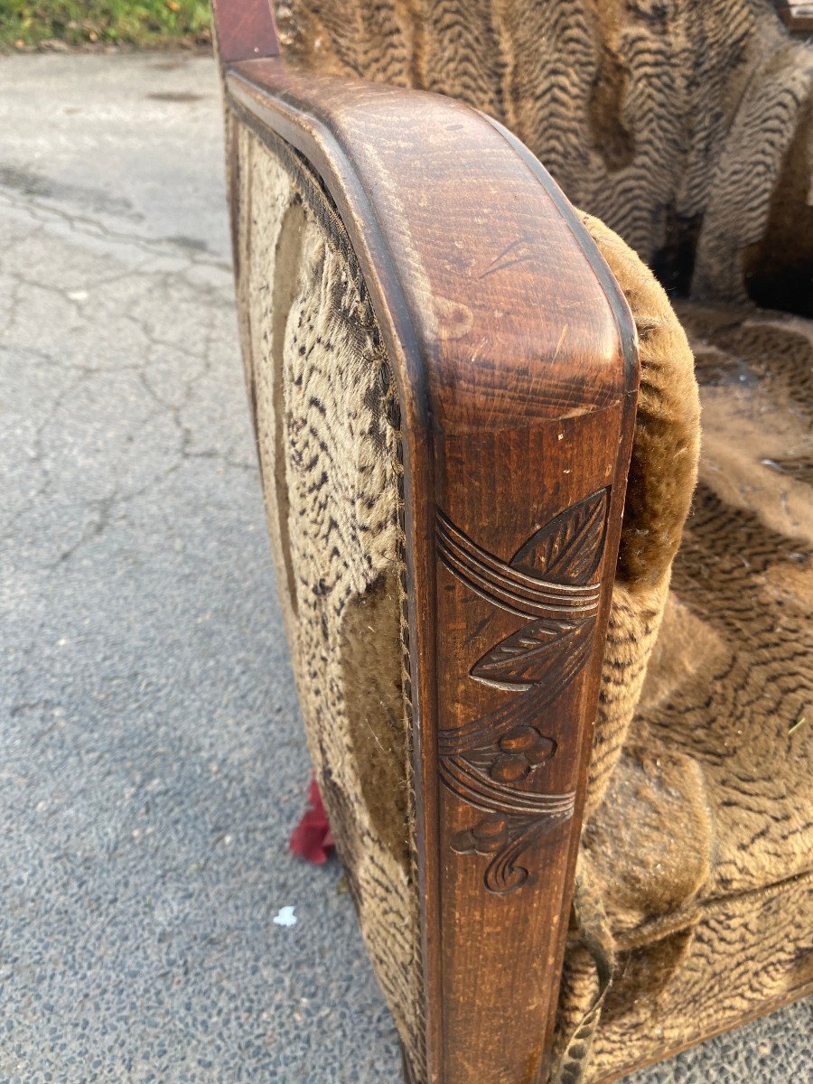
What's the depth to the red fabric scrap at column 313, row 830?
roughly 1.197 metres

